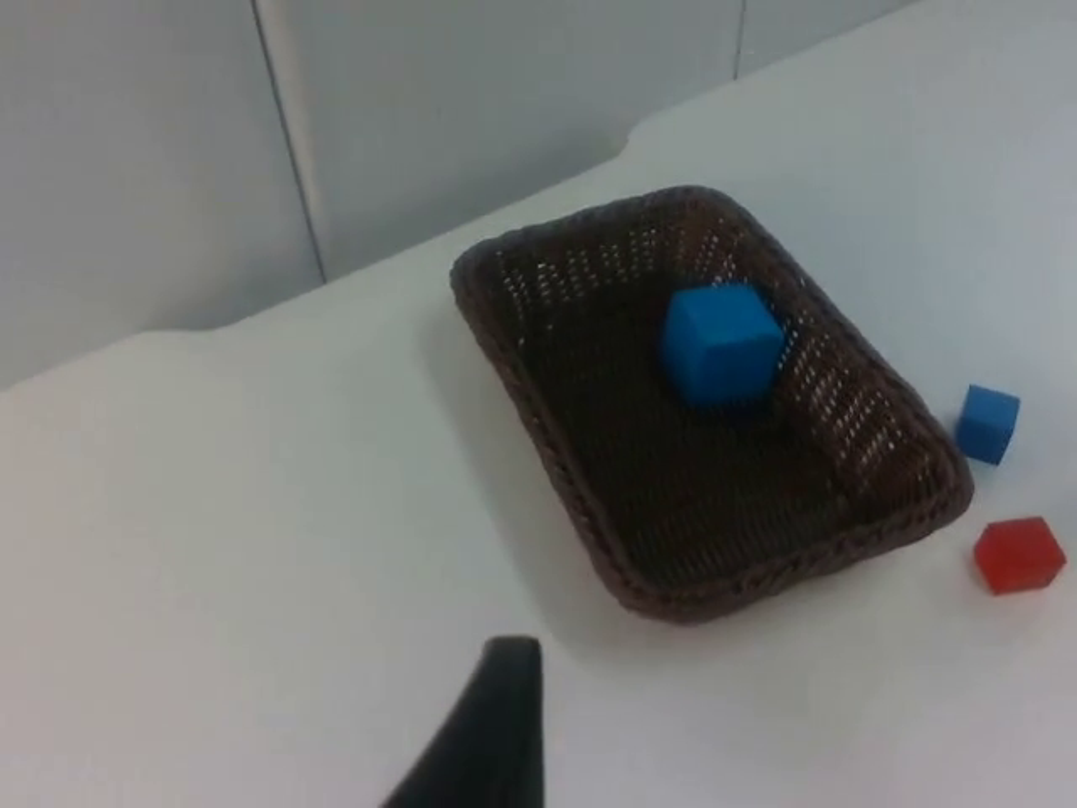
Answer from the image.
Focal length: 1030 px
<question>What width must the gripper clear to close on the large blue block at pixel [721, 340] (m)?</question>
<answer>0.075 meters.</answer>
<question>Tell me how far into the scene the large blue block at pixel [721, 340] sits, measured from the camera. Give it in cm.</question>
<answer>56.8 centimeters.</answer>
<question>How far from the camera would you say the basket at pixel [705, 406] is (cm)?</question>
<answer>60.3 centimeters.</answer>
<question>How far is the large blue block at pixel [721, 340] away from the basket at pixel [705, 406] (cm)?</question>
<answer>5.0 centimeters.</answer>
